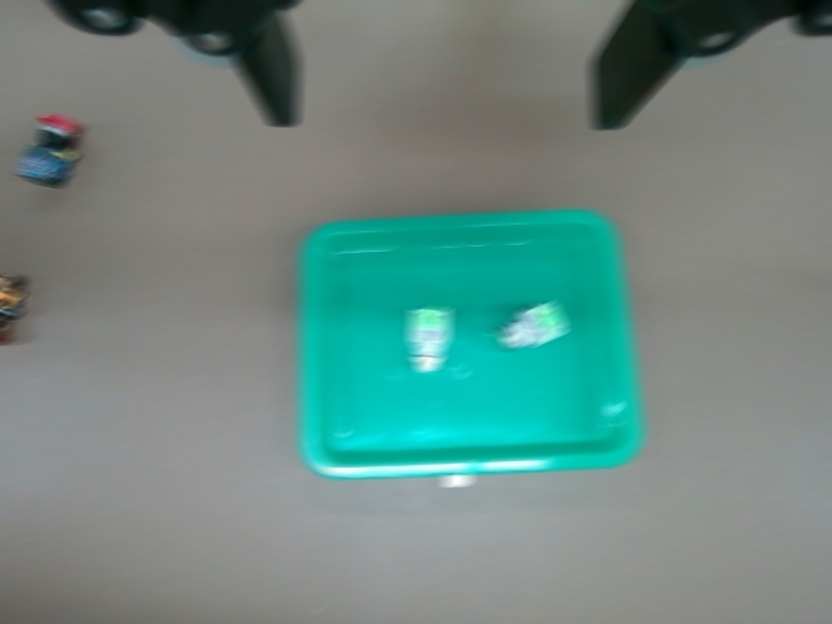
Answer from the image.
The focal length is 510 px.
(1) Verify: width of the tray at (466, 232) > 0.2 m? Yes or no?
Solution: Yes
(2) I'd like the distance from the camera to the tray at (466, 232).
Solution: 0.543 m
